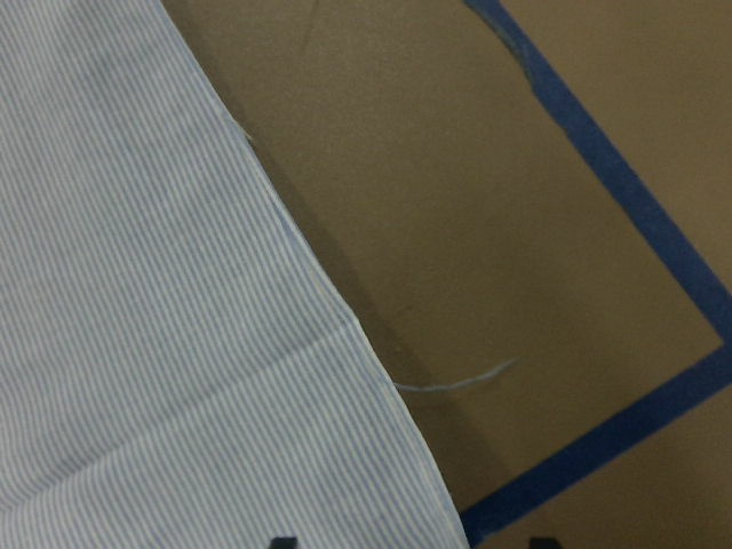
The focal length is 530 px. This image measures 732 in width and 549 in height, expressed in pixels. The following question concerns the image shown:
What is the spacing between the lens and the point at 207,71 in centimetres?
19.0

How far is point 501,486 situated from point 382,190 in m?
0.099

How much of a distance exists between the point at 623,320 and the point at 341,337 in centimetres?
8.6

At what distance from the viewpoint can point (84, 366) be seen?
179 millimetres

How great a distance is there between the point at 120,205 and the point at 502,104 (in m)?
0.135

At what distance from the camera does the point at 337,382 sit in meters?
0.166

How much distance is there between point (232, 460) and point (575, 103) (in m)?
0.158

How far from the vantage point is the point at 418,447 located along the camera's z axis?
16.0 cm

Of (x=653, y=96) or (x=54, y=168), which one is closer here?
(x=653, y=96)

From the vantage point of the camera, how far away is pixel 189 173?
18.4 centimetres

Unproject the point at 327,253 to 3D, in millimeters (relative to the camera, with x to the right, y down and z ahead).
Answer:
(-13, -6, 175)

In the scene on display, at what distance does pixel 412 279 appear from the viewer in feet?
0.556

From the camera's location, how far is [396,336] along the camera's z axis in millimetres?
168

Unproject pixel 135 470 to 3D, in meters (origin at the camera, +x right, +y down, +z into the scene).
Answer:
(-0.075, 0.064, 0.171)

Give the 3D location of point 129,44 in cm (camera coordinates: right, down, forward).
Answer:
(-8.7, -8.4, 19.4)

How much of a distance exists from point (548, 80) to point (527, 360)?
0.091m

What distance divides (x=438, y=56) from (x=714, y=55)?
0.285ft

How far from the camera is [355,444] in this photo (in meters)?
0.163

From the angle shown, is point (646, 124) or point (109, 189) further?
point (109, 189)

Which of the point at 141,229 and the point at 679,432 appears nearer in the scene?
the point at 679,432

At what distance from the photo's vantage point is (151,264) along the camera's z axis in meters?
0.182
